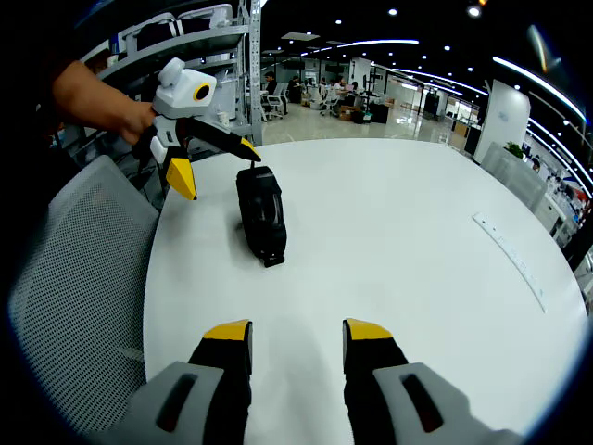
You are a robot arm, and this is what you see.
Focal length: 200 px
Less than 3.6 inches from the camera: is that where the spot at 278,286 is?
no
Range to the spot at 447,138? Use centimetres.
387.6 centimetres
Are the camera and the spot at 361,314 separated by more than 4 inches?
yes
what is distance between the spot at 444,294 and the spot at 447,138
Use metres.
6.022 metres
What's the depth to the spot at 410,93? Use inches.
159.5 inches
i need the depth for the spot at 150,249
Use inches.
9.7 inches
